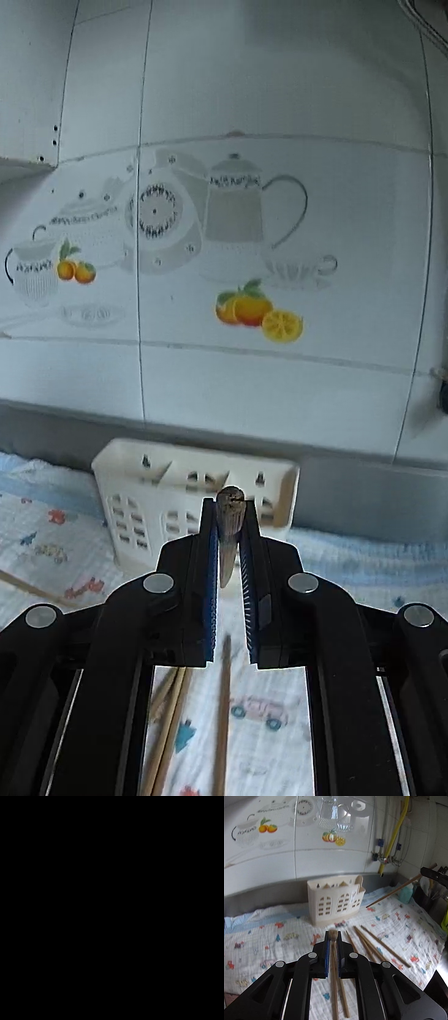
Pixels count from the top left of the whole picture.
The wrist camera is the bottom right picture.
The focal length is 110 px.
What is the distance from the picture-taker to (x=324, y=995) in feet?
0.605

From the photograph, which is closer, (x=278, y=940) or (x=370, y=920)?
(x=278, y=940)

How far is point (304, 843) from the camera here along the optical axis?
0.308 meters

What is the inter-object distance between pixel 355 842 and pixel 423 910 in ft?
1.718

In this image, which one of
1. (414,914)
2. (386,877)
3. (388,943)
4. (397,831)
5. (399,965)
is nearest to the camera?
(399,965)

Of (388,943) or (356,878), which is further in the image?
(356,878)

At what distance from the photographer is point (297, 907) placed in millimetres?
396

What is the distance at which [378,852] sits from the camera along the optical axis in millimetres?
461

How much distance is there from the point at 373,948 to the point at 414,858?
24.10 inches

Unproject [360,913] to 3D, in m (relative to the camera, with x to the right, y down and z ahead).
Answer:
(0.103, 0.023, 0.429)

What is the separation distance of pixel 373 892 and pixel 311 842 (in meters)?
0.425

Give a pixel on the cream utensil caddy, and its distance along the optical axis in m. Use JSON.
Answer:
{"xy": [335, 906], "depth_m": 0.326}

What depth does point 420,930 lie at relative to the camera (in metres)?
0.373

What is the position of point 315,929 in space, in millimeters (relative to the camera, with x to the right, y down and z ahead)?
(-68, 71, 339)

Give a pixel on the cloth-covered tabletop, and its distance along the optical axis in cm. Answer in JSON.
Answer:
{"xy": [267, 951], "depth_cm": 24.5}

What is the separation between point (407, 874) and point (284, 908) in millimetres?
738

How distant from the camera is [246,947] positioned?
23.1 centimetres

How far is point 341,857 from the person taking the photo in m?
0.409

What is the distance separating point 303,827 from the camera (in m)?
0.269
